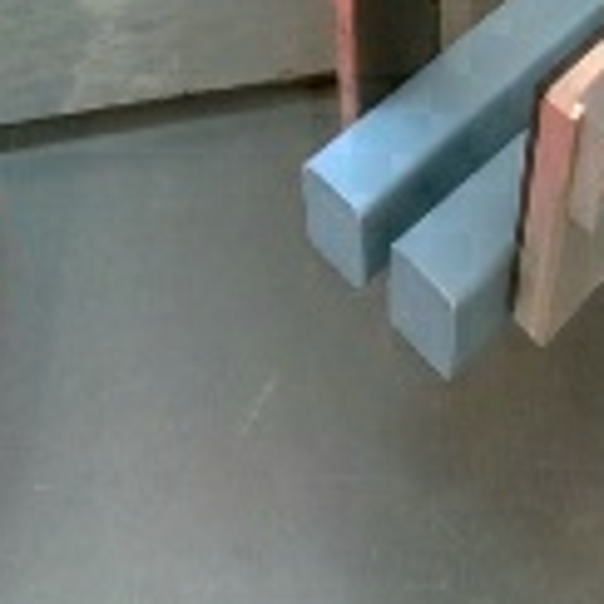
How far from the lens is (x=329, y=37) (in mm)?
259

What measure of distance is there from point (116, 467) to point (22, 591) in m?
0.030

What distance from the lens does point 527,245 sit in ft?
0.392

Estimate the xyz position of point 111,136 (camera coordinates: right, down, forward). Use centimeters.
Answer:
(-6.1, -4.1, 26.8)

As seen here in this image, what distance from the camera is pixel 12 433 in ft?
0.690

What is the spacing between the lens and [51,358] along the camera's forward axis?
0.222 meters

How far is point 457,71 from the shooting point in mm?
150

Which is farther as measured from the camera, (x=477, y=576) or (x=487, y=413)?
(x=487, y=413)

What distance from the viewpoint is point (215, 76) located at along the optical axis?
26.1 centimetres

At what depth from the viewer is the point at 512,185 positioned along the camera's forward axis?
0.436ft

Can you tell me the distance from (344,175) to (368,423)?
0.075 m

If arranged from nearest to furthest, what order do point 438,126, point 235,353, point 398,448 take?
point 438,126 < point 398,448 < point 235,353

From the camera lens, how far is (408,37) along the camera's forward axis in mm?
144

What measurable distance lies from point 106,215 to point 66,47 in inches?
1.77

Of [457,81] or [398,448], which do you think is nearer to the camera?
[457,81]

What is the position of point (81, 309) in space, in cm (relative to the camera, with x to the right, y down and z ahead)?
(-6.1, 0.2, 23.0)

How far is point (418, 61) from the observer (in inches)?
5.87

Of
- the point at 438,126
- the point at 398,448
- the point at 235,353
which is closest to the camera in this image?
the point at 438,126

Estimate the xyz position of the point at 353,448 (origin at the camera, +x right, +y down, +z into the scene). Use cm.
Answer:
(1.3, 2.8, 19.4)

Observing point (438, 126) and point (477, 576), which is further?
point (477, 576)

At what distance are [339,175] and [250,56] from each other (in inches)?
5.32

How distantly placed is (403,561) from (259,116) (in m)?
0.132

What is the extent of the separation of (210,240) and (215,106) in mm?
48
